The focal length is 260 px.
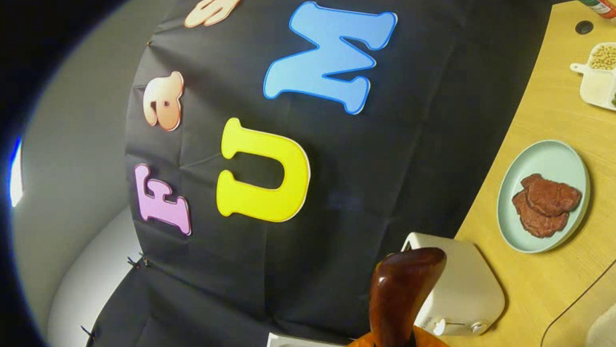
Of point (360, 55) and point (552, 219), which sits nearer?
point (552, 219)

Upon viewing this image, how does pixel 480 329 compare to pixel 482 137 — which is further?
pixel 482 137

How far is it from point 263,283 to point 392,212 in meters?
0.577

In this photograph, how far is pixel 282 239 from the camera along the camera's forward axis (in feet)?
2.694

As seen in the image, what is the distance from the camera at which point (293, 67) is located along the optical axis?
2.222ft

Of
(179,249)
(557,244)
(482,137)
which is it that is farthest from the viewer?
(179,249)

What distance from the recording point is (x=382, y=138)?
0.653 meters

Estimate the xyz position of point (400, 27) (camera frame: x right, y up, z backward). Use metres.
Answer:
(0.193, 0.452, -0.556)

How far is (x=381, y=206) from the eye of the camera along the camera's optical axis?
70.3 cm

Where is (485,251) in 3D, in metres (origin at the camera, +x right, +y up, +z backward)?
(0.379, -0.183, -0.437)

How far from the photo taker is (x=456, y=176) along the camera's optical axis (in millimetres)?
612

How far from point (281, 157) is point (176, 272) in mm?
830

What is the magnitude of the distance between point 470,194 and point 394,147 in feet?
0.863

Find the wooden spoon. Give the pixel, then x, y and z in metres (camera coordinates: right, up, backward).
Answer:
(402,296), at (0.032, -0.051, -0.079)

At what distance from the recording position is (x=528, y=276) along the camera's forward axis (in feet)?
0.913

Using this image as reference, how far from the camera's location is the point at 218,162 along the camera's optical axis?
0.825 m

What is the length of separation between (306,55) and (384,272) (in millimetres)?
710

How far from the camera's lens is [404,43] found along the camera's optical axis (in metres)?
0.566
